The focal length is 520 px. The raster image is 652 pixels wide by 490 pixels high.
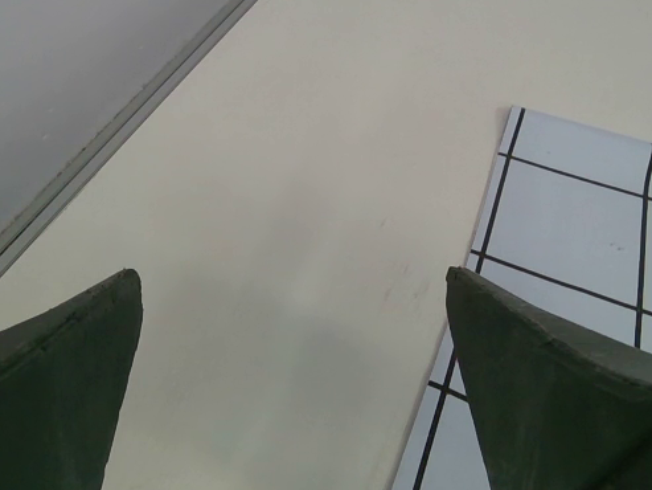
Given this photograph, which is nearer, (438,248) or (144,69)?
(438,248)

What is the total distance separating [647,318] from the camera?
278 millimetres

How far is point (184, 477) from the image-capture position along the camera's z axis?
0.227m

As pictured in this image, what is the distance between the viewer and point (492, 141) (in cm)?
34.9

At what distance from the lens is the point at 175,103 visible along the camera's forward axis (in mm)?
360

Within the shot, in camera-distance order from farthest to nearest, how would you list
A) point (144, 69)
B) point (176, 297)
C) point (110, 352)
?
1. point (144, 69)
2. point (176, 297)
3. point (110, 352)

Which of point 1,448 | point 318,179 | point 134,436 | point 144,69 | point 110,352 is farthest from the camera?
point 144,69

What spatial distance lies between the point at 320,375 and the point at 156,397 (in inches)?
3.13

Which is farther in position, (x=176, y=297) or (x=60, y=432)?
(x=176, y=297)

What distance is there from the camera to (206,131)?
345mm

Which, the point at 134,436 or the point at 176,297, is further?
the point at 176,297

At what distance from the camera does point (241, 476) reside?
0.228 meters

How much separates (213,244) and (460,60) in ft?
0.800

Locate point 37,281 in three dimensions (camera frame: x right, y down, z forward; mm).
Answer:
(-160, 20, 278)

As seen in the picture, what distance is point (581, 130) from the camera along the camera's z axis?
357mm

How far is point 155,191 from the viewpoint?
316mm

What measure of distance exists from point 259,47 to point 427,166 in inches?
6.76

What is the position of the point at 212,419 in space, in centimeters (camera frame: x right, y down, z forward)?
(-5.3, 8.1, 24.1)

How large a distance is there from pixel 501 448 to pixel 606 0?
471 millimetres

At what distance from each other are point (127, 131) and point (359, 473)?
0.863 ft

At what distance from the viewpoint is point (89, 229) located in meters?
0.298

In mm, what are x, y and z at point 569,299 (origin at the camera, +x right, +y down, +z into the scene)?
(130, 29, 283)

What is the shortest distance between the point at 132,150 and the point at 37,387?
271 mm
